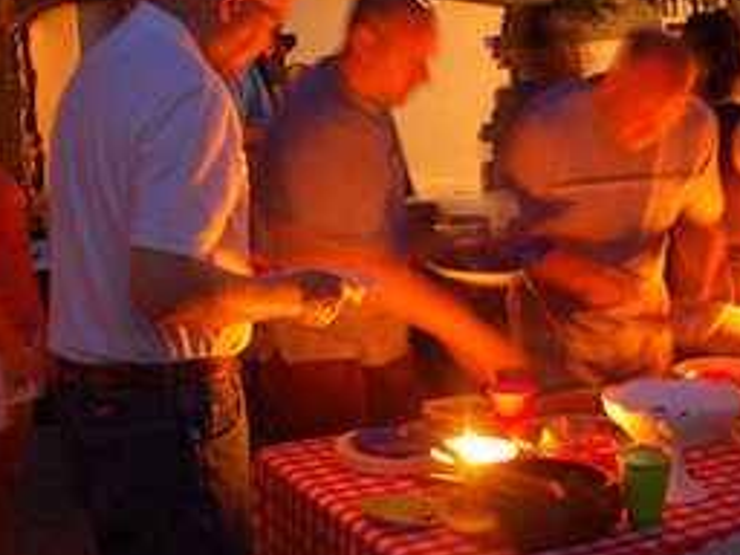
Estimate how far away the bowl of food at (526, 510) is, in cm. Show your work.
Edge pixels: (451, 504), (622, 504)
True span ≈ 31.3 cm
Span in the image = 622 − 451 = 171 px
Focal length ≈ 1320 px
Depth = focal length × true span / span in the image = 1320 × 31.3 / 171 = 241.6 cm
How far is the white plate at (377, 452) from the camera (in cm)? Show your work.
Edge pixels: (334, 452), (432, 452)
True span ≈ 21.7 cm
Span in the image = 432 − 334 = 98 px
Depth = focal length × true span / span in the image = 1320 × 21.7 / 98 = 292.3 cm
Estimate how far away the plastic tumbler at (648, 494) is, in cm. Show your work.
Edge pixels: (645, 446), (645, 532)
True span ≈ 16.5 cm
Span in the image = 532 − 446 = 86 px
Depth = focal length × true span / span in the image = 1320 × 16.5 / 86 = 253.3 cm
